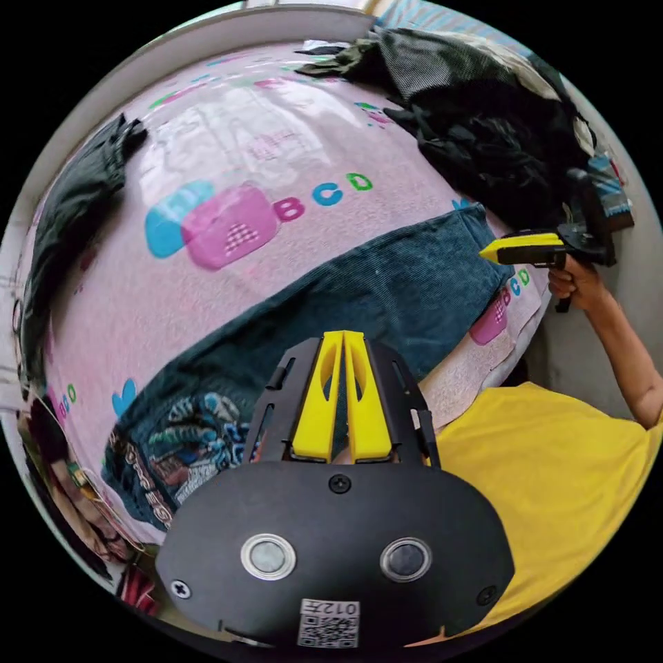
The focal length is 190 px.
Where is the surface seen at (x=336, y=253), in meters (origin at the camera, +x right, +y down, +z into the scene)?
(0.002, -0.106, 0.232)

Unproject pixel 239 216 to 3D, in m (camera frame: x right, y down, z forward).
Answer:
(-0.127, -0.161, 0.211)

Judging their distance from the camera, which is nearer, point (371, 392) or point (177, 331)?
point (371, 392)

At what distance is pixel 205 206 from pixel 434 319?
35.6 cm

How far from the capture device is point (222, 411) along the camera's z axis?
0.185 metres

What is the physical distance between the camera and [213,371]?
0.187 m

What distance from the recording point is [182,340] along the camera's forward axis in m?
0.196

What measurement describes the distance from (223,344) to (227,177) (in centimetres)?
25.3

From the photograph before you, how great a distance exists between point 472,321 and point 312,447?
0.295 m

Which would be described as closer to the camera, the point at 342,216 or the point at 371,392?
the point at 371,392

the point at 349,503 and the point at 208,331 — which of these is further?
the point at 208,331

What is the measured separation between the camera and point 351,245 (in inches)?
9.28

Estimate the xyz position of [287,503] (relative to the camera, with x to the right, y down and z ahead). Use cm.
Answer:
(-1.3, 4.6, 4.1)

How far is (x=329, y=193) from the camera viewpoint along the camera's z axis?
23.2 centimetres

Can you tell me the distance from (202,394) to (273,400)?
166 mm

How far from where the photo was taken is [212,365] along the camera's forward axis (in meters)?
0.186

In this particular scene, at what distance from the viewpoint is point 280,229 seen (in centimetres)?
22.0

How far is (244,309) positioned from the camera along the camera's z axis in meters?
0.211

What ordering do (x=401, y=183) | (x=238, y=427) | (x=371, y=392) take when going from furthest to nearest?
(x=401, y=183)
(x=238, y=427)
(x=371, y=392)

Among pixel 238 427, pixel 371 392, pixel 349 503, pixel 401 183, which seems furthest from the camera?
pixel 401 183

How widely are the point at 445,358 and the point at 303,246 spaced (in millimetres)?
249

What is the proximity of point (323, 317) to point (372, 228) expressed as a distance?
147 millimetres

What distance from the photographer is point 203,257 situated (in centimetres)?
20.2
